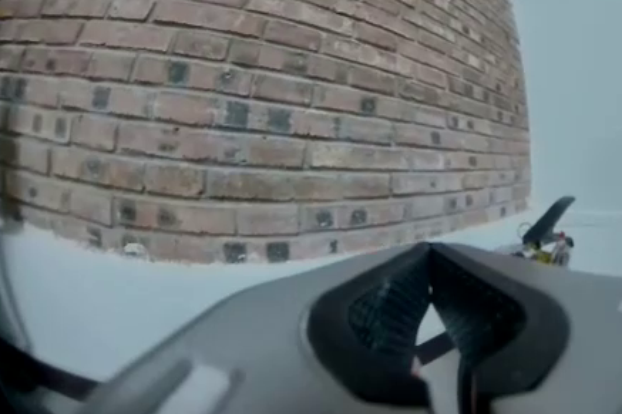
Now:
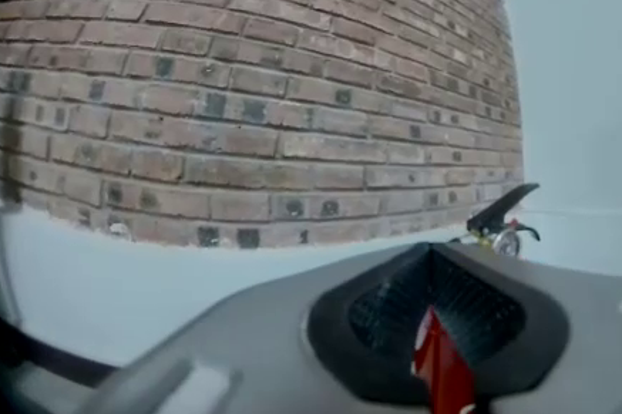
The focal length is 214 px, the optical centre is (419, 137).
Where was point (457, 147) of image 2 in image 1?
[473, 152]
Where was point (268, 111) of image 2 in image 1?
[294, 120]
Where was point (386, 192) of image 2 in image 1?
[410, 199]
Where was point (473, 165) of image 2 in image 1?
[487, 169]
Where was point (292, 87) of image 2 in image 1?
[317, 95]
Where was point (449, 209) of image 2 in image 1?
[465, 213]
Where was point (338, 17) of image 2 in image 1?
[360, 22]
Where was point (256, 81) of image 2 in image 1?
[280, 89]
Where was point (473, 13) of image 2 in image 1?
[485, 17]
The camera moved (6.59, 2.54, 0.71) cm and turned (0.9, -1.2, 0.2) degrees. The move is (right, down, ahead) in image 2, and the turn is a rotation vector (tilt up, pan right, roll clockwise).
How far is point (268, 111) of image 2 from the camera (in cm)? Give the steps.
Match in image 1: (294, 120)
Lens distortion: too large to triangulate
Depth by eye ≈ 35.7 cm
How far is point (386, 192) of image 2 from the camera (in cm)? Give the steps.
Match in image 1: (410, 199)
Lens distortion: small
With the camera's turn undone = (410, 199) rotated by (-0.9, 1.2, -0.2) degrees = (415, 203)
Shift in x = 415 − 386 = 29 px
Pixels from centre = 415 − 419 = -4 px
Depth = (focal length × move right − pixels from centre × move ahead) ÷ shift = (214 × 6.59 − (-4) × 0.71) ÷ 29 = (1410.26 − (-2.84)) ÷ 29 = 1413.1 ÷ 29 = 48.7 cm
